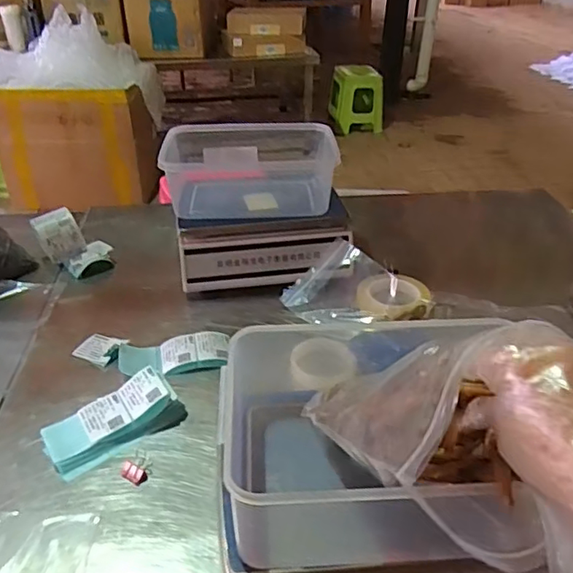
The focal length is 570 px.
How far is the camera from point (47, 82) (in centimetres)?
210.6

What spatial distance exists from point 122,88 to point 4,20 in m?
0.740

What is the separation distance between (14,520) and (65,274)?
18.88 inches

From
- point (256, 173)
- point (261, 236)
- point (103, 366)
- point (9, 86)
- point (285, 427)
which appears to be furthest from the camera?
point (9, 86)

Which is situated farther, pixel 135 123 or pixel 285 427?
pixel 135 123

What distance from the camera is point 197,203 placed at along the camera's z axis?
92.7 cm

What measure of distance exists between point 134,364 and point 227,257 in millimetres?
225

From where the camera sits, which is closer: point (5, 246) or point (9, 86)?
point (5, 246)

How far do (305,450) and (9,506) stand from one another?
322 millimetres

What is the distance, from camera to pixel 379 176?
2703 mm

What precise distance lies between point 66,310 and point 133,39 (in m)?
2.091

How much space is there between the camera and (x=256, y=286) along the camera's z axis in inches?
36.15

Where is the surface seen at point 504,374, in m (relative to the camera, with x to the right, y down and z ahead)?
(0.110, 0.044, 0.285)

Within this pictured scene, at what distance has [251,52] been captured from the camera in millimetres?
2626

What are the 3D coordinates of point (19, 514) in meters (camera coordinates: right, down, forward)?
(-0.270, 0.230, 0.571)

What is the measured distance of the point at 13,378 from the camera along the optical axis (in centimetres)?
74.0

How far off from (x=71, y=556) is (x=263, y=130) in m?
0.728

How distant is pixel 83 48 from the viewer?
2130 millimetres

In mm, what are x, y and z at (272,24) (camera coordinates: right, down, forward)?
(-67, -1227, 2647)

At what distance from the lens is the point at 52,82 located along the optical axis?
6.900ft

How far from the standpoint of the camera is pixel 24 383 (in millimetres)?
732

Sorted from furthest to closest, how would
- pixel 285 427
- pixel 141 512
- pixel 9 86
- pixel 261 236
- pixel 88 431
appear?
pixel 9 86
pixel 261 236
pixel 88 431
pixel 141 512
pixel 285 427
